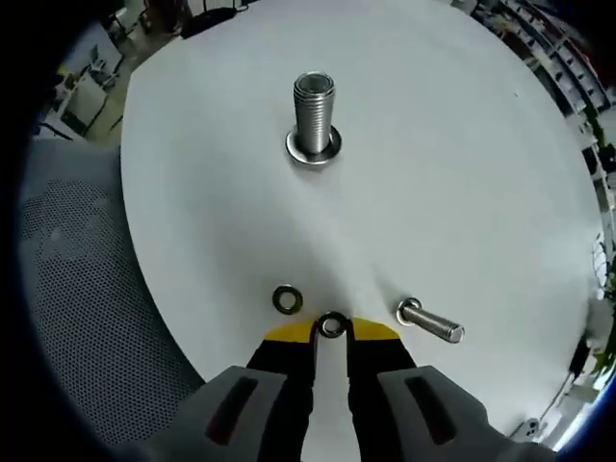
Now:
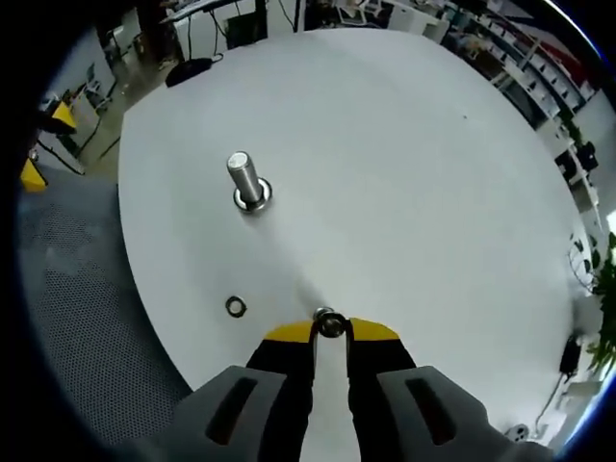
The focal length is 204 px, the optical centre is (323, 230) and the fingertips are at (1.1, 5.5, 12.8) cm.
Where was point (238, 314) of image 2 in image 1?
[291, 309]
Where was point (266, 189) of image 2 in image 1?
[333, 139]
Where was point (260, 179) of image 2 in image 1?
[330, 124]
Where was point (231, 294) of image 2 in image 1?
[279, 283]
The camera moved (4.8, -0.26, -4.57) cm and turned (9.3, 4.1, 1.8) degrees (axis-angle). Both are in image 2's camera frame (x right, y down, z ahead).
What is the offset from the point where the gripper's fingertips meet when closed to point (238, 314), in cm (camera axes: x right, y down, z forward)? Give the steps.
Match in image 1: (291, 309)
Lens distortion: too large to triangulate
Estimated depth ≈ 15.7 cm
Right of the camera ≈ -7.5 cm
Down from the camera ≈ 7.4 cm
From the fingertips = (right, down, depth) - fingertips = (-7.5, 7.4, 15.7) - (1.1, 5.5, 12.8) = (-8.6, 1.9, 2.9) cm
Is that point where the fingertips would close? no
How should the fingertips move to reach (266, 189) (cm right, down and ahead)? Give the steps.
Match in image 1: (333, 139)
Lens distortion: small
With the camera's turn undone = (333, 139) rotated by (-9.3, -4.1, -1.8) degrees = (316, 176)
Shift in x = 316 - 266 = 50 px
Pixels from centre = 316 - 323 = -7 px
Depth = (focal length · move right - pixels from centre · move ahead) / shift = (204 · 4.8 - (-7) · (-4.57)) / 50 = (979.2 - 31.99) / 50 = 947.21 / 50 = 18.9 cm
Right of the camera ≈ -5.6 cm
Down from the camera ≈ -4.0 cm
From the fingertips = (right, down, depth) - fingertips = (-5.6, -4.0, 18.9) - (1.1, 5.5, 12.8) = (-6.7, -9.5, 6.1) cm
Is that point where the fingertips would close? no
